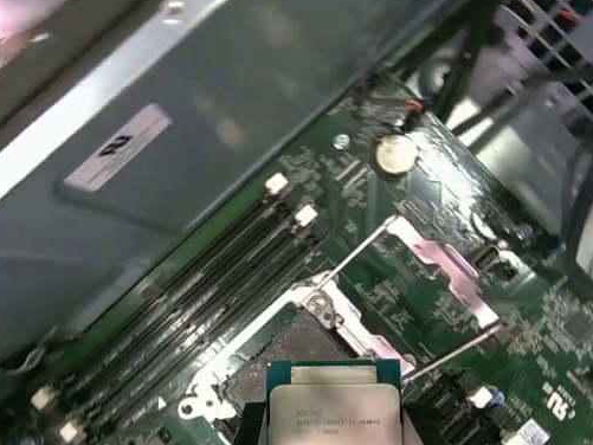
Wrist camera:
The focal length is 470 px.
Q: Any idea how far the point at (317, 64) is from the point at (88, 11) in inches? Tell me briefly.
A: Around 4.3 inches, point to point.
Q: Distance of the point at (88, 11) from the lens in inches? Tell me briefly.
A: 3.6 inches, roughly.
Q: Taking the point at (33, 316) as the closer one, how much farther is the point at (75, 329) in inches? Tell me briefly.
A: Around 1.9 inches, I think.
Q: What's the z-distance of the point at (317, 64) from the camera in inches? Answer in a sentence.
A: I'd say 7.3 inches.
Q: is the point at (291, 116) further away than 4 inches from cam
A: yes
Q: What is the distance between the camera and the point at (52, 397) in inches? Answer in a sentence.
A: I'd estimate 8.5 inches.
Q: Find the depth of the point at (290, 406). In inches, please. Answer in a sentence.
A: The depth is 6.0 inches.
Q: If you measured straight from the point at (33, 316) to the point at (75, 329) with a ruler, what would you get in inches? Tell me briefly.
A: ~2.0 inches
